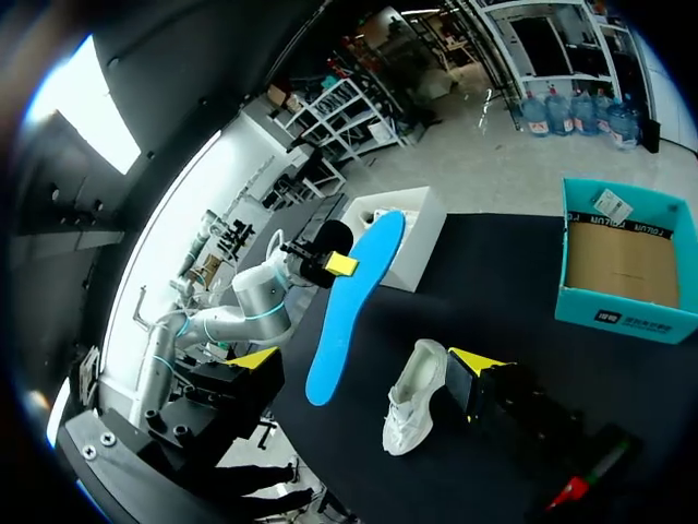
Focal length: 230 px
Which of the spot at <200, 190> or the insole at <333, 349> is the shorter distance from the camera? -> The insole at <333, 349> sits closer.
